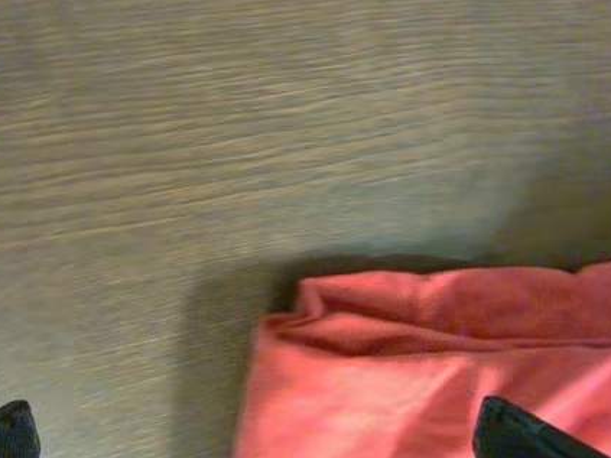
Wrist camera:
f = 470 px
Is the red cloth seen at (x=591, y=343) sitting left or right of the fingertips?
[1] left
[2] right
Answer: [2] right
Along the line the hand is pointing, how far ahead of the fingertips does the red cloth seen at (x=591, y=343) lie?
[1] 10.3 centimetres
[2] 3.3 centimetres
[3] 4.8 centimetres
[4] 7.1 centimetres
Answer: [1] 10.3 centimetres
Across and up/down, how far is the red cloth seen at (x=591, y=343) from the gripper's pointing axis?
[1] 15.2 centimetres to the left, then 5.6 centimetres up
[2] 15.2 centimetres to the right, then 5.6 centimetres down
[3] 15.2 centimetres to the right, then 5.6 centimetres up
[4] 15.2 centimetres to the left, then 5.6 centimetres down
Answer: [2] 15.2 centimetres to the right, then 5.6 centimetres down
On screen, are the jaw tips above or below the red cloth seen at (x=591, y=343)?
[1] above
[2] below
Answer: [2] below
